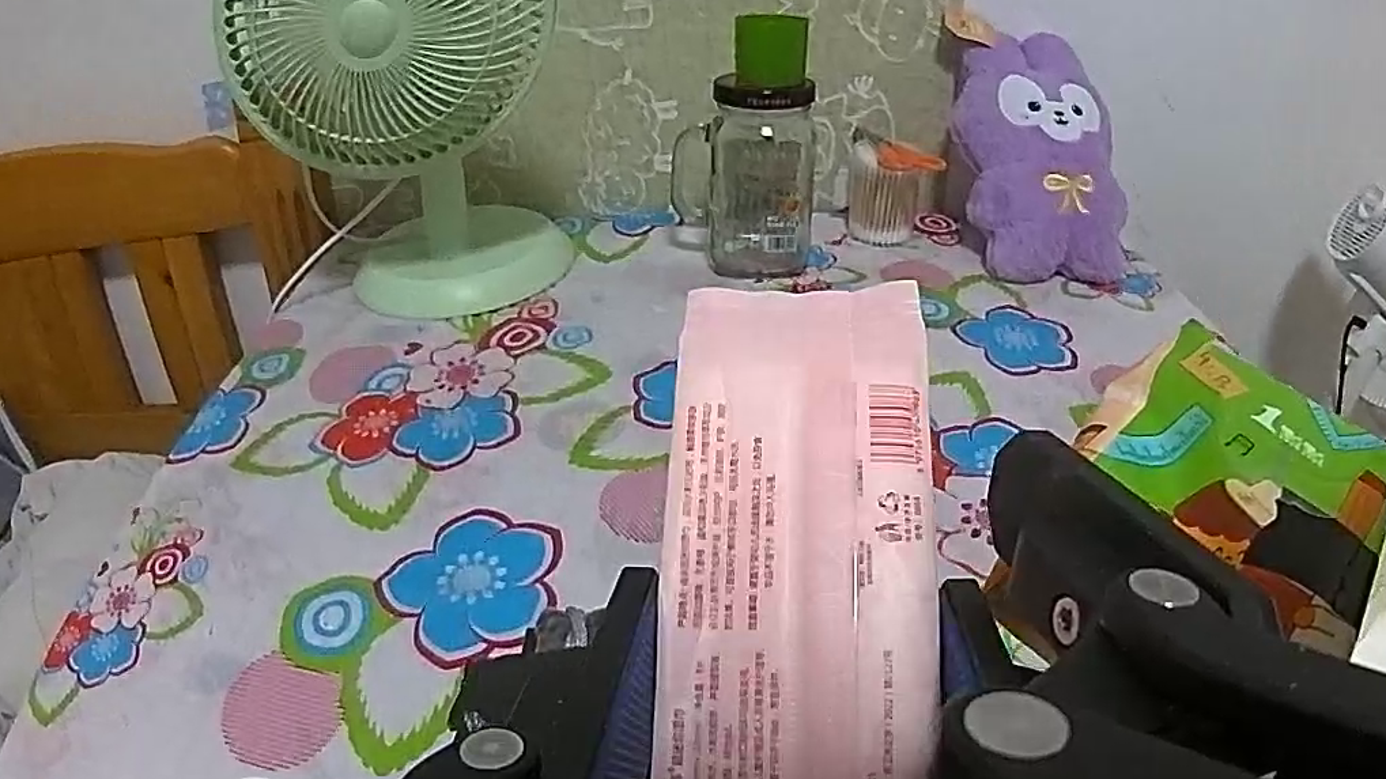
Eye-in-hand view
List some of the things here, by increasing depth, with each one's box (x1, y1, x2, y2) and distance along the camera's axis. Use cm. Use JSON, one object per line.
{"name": "glass mason jar", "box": [672, 75, 816, 279], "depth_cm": 57.3}
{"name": "purple plush toy", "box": [951, 19, 1130, 284], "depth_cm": 60.3}
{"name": "cotton swab container", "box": [846, 129, 944, 246], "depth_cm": 63.9}

